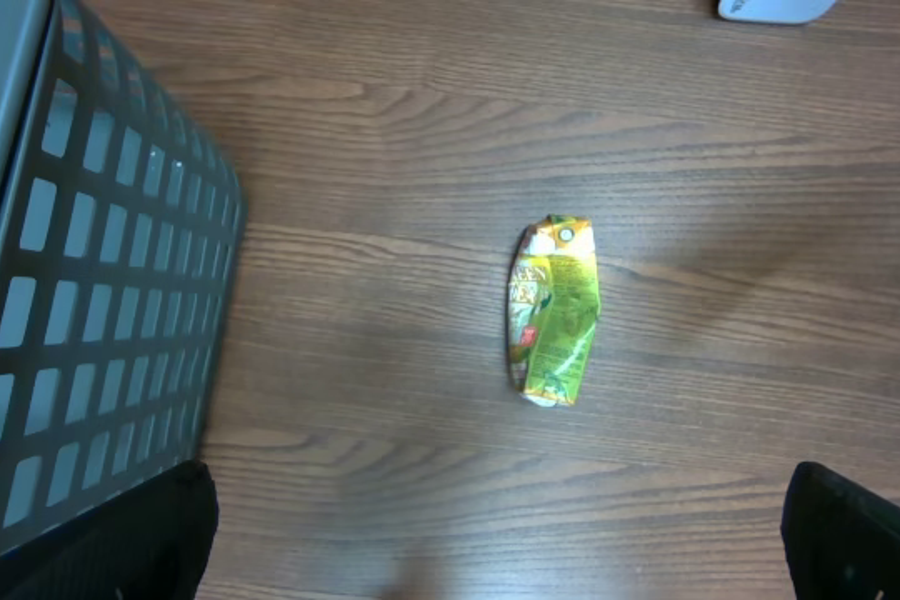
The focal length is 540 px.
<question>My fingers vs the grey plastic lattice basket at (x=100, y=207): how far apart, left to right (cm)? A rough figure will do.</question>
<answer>left by 17 centimeters</answer>
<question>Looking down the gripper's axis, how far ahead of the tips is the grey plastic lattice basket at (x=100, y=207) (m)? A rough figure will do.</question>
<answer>0.15 meters</answer>
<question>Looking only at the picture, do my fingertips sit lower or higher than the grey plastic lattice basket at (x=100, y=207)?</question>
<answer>lower</answer>
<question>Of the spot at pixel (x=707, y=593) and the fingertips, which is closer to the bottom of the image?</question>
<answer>the spot at pixel (x=707, y=593)</answer>
